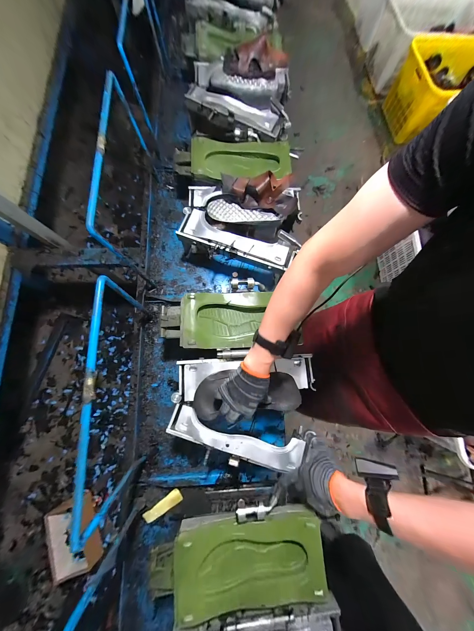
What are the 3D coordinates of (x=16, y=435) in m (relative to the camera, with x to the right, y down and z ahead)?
(-1.602, 0.870, 1.493)

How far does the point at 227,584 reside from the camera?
0.50 meters

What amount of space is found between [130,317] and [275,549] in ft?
4.75

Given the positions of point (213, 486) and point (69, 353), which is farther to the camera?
point (69, 353)

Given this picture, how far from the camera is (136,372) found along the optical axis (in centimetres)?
73.9

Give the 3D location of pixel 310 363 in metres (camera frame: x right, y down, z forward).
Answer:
(0.223, 0.146, 0.623)

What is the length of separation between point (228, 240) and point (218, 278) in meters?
0.19

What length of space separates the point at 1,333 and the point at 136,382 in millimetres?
726

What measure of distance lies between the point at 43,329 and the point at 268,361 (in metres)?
1.92

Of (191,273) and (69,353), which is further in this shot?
(69,353)

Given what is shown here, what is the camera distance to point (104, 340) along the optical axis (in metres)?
1.54

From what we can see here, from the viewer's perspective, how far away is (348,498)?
39.9 centimetres

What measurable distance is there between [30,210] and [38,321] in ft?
2.78

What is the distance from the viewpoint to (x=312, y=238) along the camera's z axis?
342 millimetres

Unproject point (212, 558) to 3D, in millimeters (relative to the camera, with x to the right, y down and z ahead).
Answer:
(-61, 612, 517)

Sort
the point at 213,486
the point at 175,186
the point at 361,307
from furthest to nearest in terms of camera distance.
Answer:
the point at 175,186, the point at 213,486, the point at 361,307

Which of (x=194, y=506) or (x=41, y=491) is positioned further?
(x=41, y=491)

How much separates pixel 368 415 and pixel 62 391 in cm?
179.9

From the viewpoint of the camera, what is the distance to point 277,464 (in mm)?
550

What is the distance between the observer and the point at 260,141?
2.749 ft

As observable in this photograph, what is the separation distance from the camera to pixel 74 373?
1479mm

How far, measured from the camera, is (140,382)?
0.73m

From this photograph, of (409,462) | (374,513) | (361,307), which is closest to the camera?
(374,513)
